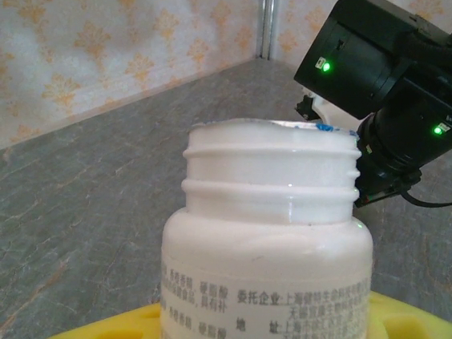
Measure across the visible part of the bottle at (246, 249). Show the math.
True span ~ 4.2 cm
Edges: (162, 247), (372, 253)
Span in pixels = sqrt((372 - 162)**2 + (253 - 247)**2) = 210 px
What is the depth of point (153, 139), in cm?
47.1
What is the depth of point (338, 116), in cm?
31.0
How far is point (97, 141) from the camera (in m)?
0.46
